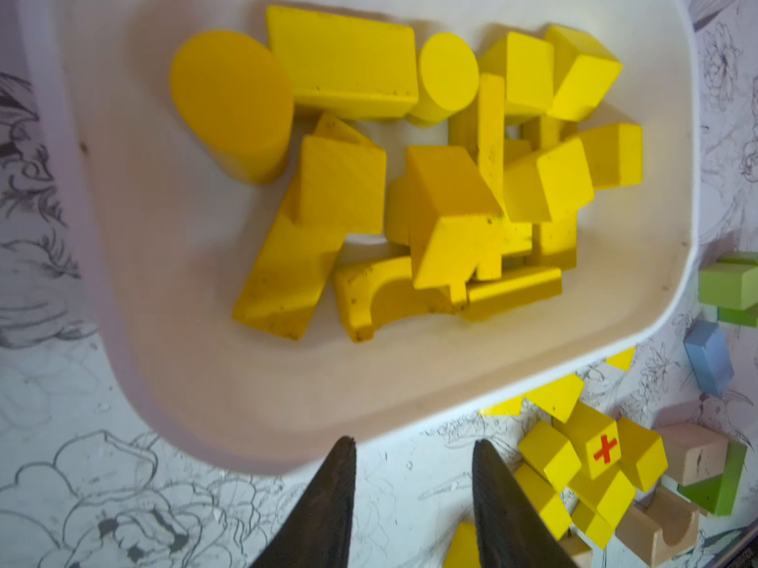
If this photo were mirrored horizontally, which would appear on the left, the yellow cube near (587, 67) or the yellow block near (228, 81)?
Options: the yellow block | the yellow cube
the yellow cube
To make space for a caption beside the red cross, away from the yellow block near (228, 81), should the image be padded on the left or right edge?
Options: right | left
right
Swiping on a touchscreen showing this image from the yellow cube near (587, 67) straight over to the blue block near (705, 343), would the swipe go left or right?
Options: left | right
right
If you ran a tape measure from the lens to each object, which of the yellow cube near (587, 67) or the yellow block near (228, 81) would give the smaller reading?
Options: the yellow block | the yellow cube
the yellow block
If they were exactly equal in size, which would fill more of the frame: the yellow cube near (587, 67) or the blue block near (705, 343)?
Options: the blue block | the yellow cube
the yellow cube
